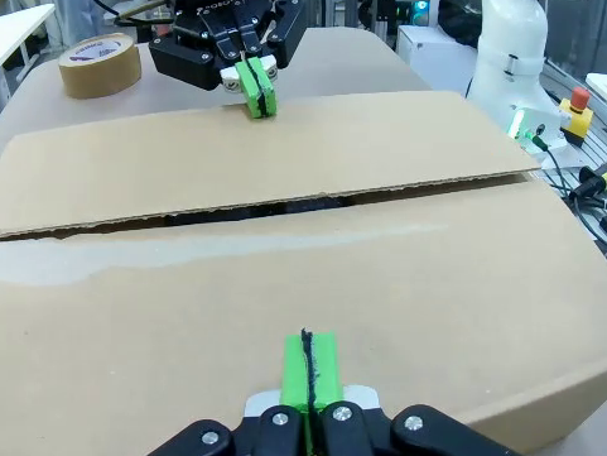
So how far away from us is the surface at (245, 273) in this picture? A rough figure will do.
Roughly 184 millimeters
Find the depth of the surface at (437, 229). A rough figure will do.
Roughly 208 millimeters
So how far away from us is the surface at (384, 435) in this picture? A rough figure will do.
Roughly 96 millimeters
How far away from the viewer does the surface at (540, 92) sit? A rough figure will do.
Roughly 679 millimeters
